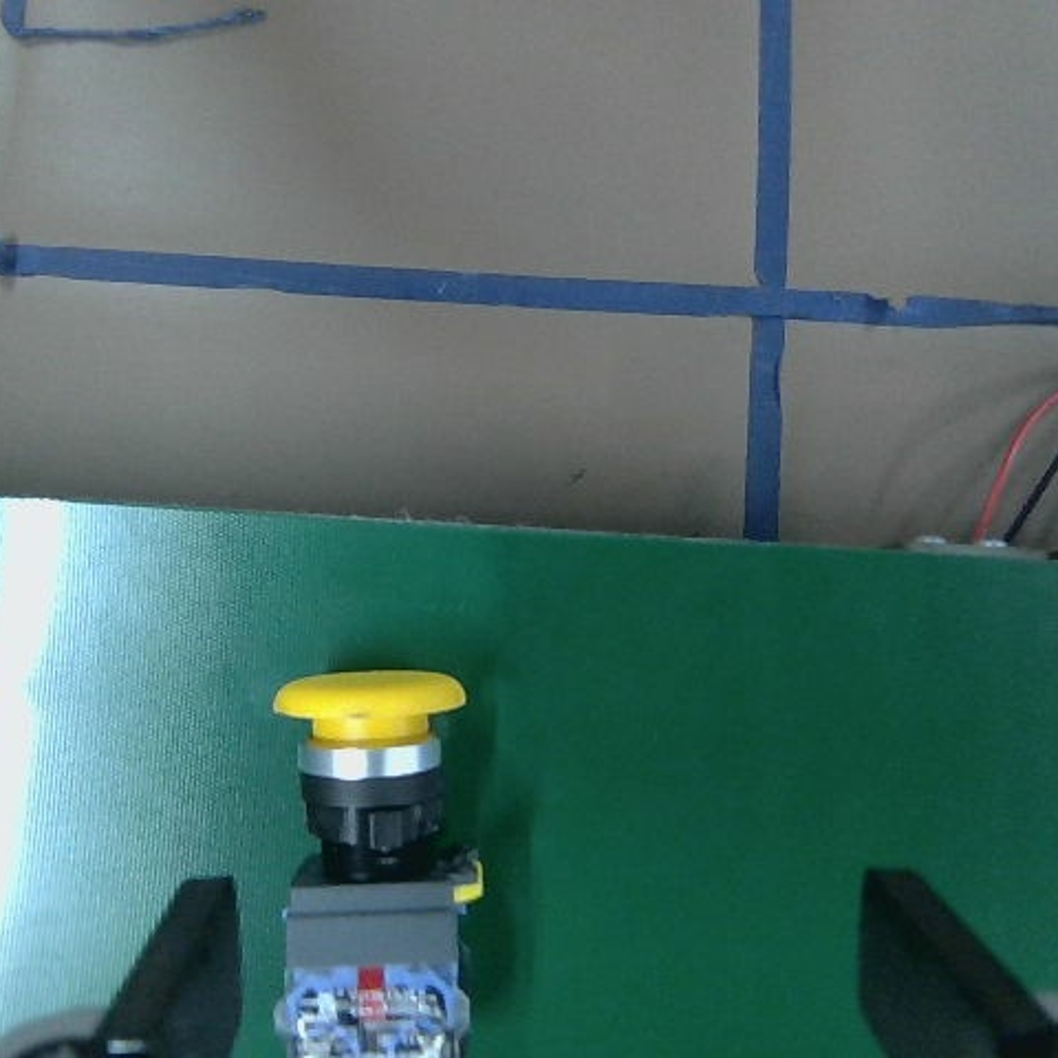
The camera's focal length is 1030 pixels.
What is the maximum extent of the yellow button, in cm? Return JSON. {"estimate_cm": 3.9}
